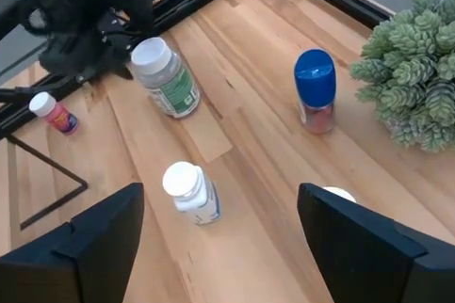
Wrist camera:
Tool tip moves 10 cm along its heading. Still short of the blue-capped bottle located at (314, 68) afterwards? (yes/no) Yes.
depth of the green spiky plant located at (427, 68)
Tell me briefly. Roughly 24.1 cm from the viewpoint.
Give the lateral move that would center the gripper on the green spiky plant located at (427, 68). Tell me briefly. Probably 17.4 cm right.
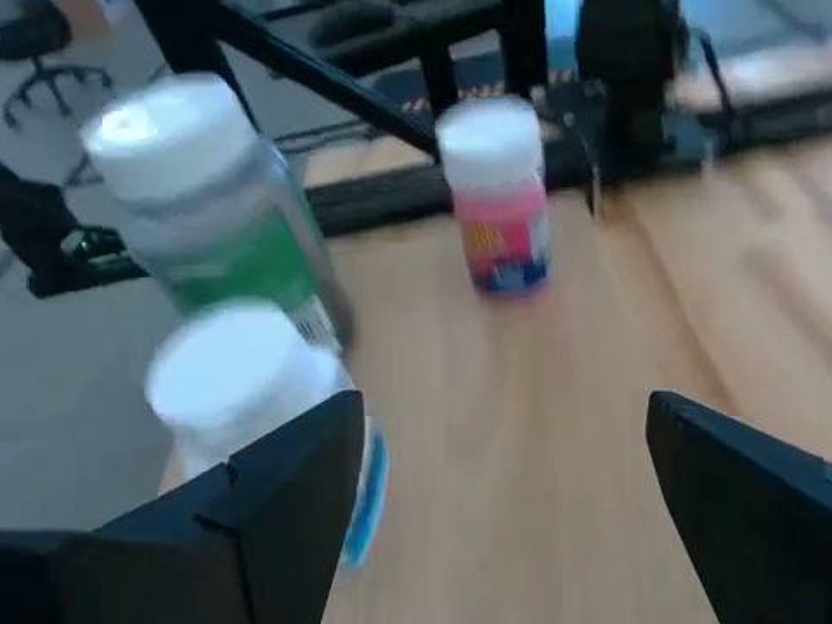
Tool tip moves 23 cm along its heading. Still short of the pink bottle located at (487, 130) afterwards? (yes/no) No.
